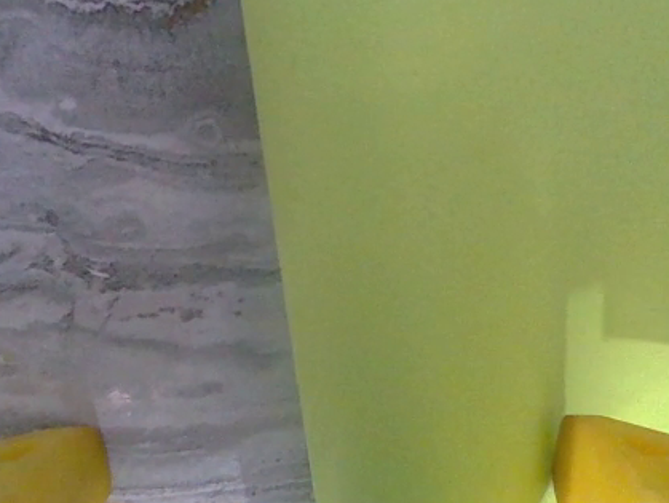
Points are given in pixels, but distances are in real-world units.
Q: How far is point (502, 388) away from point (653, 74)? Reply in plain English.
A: The segment joining point (502, 388) and point (653, 74) has a length of 51 millimeters.
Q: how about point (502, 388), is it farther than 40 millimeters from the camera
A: yes
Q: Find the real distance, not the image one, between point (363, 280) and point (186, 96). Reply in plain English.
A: Measured point to point, point (363, 280) and point (186, 96) are 34 millimeters apart.
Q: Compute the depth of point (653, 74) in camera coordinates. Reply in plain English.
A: Point (653, 74) lies at roughly 88 millimeters from the camera.
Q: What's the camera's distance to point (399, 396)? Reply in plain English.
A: Point (399, 396) lies at roughly 94 millimeters from the camera.
